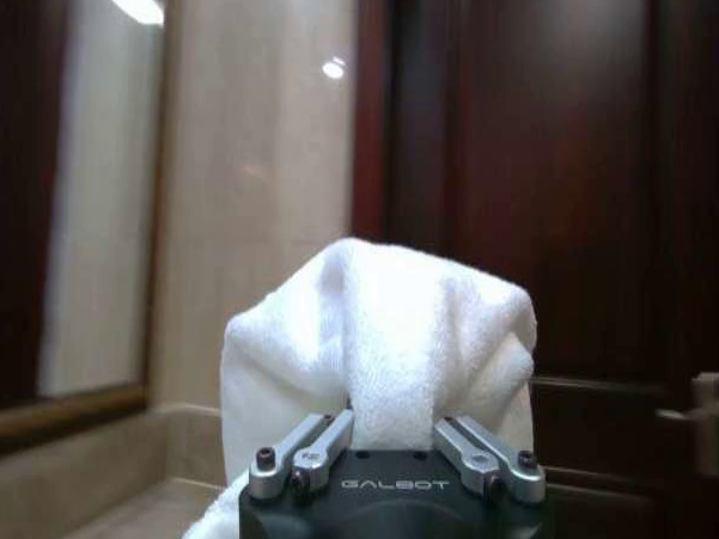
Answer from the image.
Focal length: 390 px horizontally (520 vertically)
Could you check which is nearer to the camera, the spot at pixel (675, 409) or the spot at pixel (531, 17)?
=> The spot at pixel (675, 409)
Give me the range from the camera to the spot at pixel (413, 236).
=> 0.839 m
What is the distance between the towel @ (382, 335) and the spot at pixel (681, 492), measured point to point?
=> 0.815 m
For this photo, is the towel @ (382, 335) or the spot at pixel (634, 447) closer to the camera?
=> The towel @ (382, 335)
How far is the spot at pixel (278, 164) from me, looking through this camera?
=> 0.847 m
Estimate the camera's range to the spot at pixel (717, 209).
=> 0.713 m
